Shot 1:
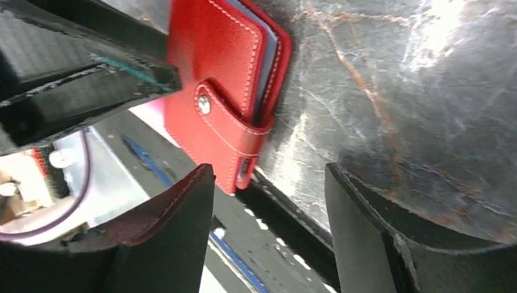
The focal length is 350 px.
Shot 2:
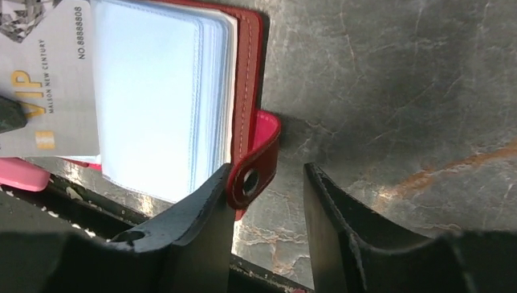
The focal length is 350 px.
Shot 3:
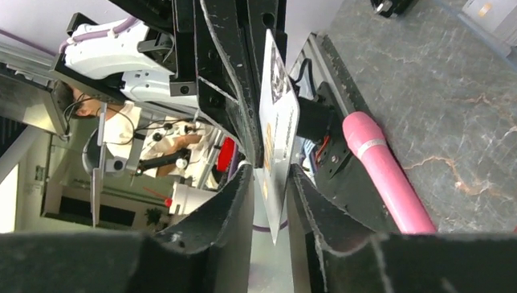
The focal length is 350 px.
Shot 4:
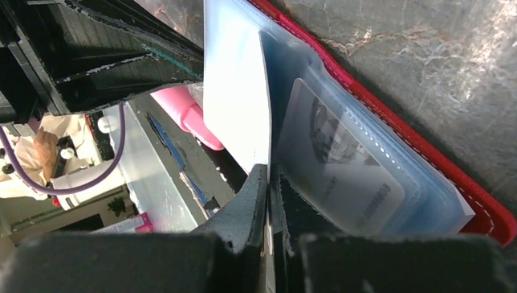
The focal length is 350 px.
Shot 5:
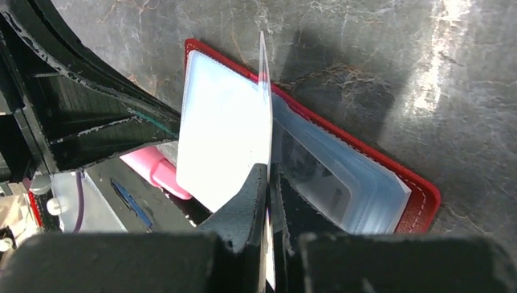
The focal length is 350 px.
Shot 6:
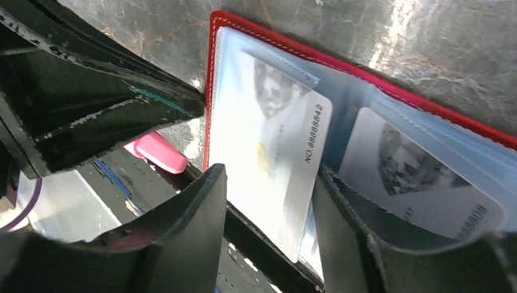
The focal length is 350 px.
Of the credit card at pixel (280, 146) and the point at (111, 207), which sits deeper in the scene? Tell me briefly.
Farther: the point at (111, 207)
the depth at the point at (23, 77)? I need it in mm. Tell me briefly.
About 140 mm.
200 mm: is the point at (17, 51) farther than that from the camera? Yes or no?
no
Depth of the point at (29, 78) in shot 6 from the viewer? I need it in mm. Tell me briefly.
Around 142 mm.
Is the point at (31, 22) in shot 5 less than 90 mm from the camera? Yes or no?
no
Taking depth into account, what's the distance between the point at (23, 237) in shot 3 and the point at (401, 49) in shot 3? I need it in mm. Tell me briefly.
That's roughly 473 mm.
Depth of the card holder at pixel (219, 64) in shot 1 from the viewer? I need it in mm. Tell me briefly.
The card holder at pixel (219, 64) in shot 1 sits about 158 mm away.
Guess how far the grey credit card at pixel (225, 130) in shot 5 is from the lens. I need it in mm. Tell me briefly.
About 189 mm from the camera.
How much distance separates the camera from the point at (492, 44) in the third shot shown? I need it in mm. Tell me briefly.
Estimated at 306 mm.
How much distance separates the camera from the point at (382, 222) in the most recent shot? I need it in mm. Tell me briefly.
Roughly 83 mm from the viewpoint.
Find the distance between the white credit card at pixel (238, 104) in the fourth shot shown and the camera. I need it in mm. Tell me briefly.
173 mm or so.
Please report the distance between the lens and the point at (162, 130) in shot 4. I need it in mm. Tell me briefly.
Roughly 368 mm.
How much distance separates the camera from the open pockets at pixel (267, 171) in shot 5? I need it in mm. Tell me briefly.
It's roughly 130 mm from the lens.
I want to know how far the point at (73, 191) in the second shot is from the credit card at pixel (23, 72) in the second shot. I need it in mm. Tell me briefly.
approx 110 mm
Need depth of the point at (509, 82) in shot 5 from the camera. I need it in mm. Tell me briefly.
It's roughly 90 mm from the lens.
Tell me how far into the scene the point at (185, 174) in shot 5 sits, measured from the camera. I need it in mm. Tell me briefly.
The point at (185, 174) in shot 5 sits about 229 mm away.
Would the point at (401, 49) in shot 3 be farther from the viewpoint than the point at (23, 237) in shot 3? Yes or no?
yes
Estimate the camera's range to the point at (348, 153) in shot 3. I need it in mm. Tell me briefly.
It's roughly 477 mm from the lens.
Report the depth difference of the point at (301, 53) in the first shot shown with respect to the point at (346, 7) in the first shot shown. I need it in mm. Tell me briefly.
By about 23 mm.
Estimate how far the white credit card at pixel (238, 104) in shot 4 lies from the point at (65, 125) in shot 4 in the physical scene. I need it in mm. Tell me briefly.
The distance is about 1434 mm.
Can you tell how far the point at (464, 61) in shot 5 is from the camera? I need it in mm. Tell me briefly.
About 97 mm from the camera.
